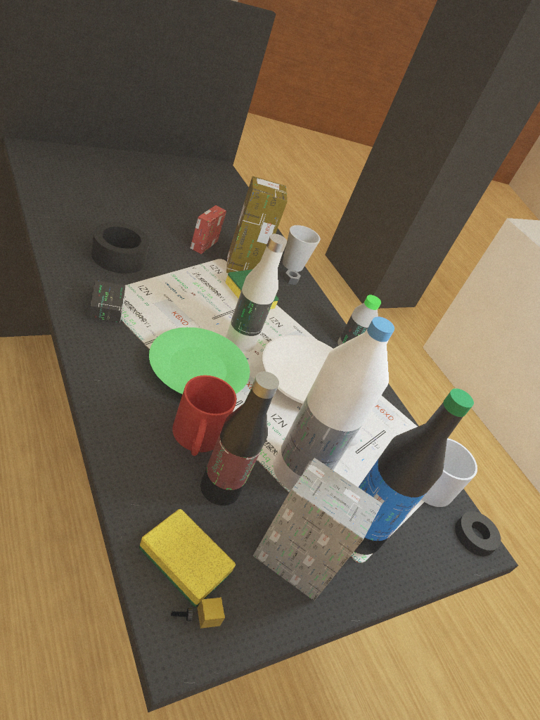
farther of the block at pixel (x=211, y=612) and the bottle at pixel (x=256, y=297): The bottle.
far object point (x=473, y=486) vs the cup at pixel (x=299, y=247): Point (x=473, y=486).
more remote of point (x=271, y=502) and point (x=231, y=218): Point (x=231, y=218).
